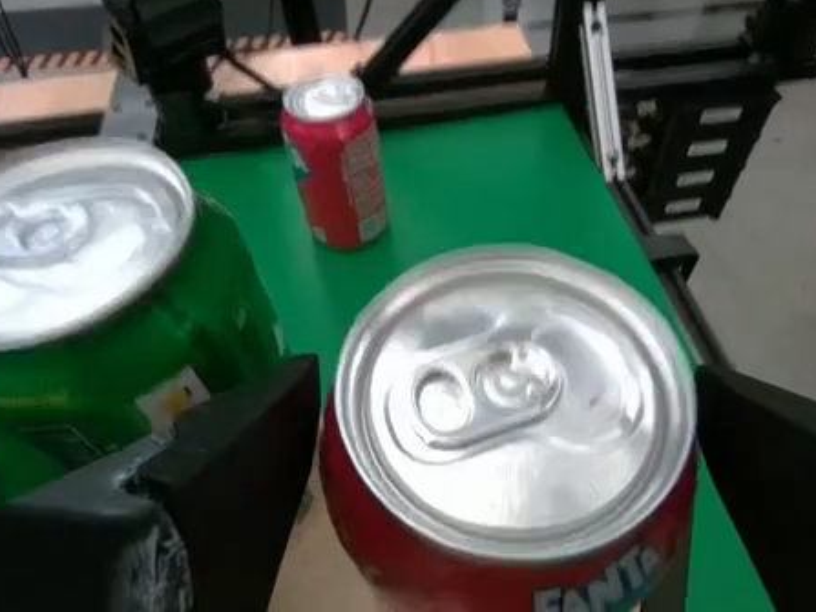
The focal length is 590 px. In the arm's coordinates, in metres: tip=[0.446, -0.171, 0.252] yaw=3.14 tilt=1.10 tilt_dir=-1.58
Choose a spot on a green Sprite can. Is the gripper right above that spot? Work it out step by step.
Green Sprite can: at (75, 293)
Spot straight below the gripper: (503, 392)
Gap right in the picture ≈ -0.075 m
Gap up in the picture ≈ 0.009 m
Picture right, in the arm's axes = (cos(yaw), sin(yaw)) = (cos(3.14), sin(3.14)) = (-1.000, 0.002)
Picture up, in the arm's axes = (-sin(yaw), cos(yaw)) = (-0.002, -1.000)
Move = gap right × picture right + gap up × picture up = -0.075 × (-1.000, 0.002) + 0.009 × (-0.002, -1.000) = (0.075, -0.009) m
Goal = tip + move = (0.446, -0.171) + (0.075, -0.009) = (0.521, -0.180) m
Distance to move = √(0.075² + (-0.009)²) = 0.076 m
Lined up (within 0.02 m)? 0.076 ≥ 0.02, so no
